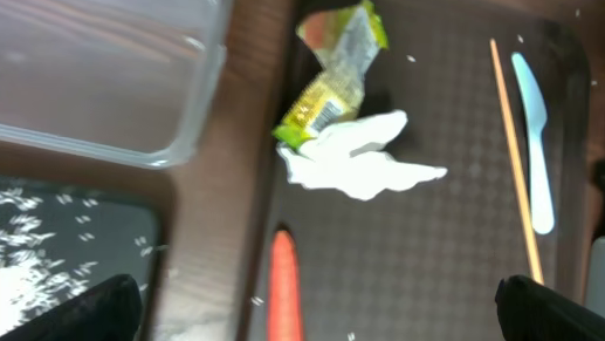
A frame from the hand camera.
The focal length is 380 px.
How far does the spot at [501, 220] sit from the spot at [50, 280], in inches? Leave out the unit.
14.6
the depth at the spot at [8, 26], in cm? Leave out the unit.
30.0
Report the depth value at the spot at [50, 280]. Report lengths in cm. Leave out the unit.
28.6
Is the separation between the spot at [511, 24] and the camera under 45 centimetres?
Yes.
